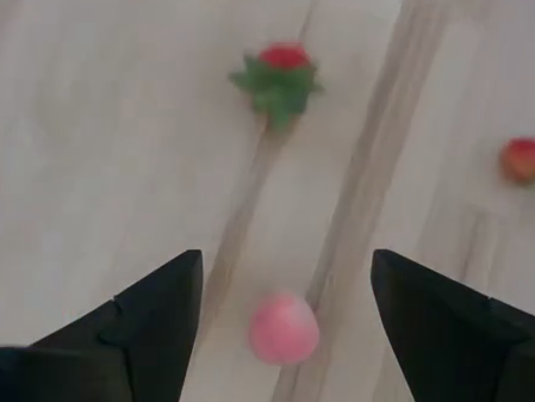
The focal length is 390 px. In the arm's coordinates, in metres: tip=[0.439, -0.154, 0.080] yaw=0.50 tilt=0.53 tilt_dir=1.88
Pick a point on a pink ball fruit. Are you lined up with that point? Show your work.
Pink ball fruit: pixel (285, 328)
Going straight down, the gripper lands at: (258, 268)
Offset right in the picture ≈ 0.009 m
Offset up in the picture ≈ -0.024 m
Picture right, in the arm's axes = (cos(yaw), sin(yaw)) = (cos(0.50), sin(0.50)) = (0.878, 0.479)
Picture up, in the arm's axes = (-sin(yaw), cos(yaw)) = (-0.479, 0.878)
Move = offset right × picture right + offset up × picture up = 0.009 × (0.878, 0.479) + (-0.024) × (-0.479, 0.878) = (0.019, -0.017) m
New position = tip + move = (0.439, -0.154) + (0.019, -0.017) = (0.458, -0.171) m
Length of the move = √(0.019² + (-0.017)²) = 0.025 m
Lined up (within 0.02 m)? 0.025 ≥ 0.02, so no
